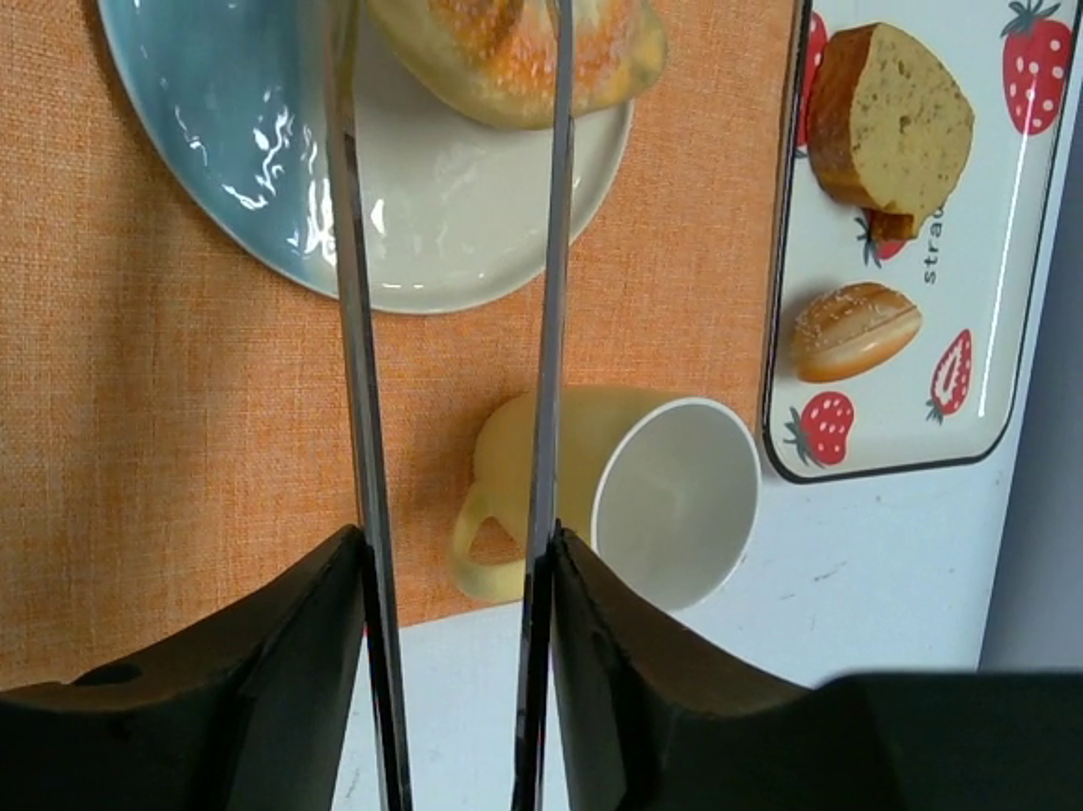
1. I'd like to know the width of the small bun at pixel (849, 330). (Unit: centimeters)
about 4.4 centimeters
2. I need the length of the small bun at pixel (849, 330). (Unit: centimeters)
about 7.2 centimeters
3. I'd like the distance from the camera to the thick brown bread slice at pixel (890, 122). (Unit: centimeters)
about 39.4 centimeters
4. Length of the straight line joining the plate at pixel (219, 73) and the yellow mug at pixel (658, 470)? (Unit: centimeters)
about 21.5 centimeters
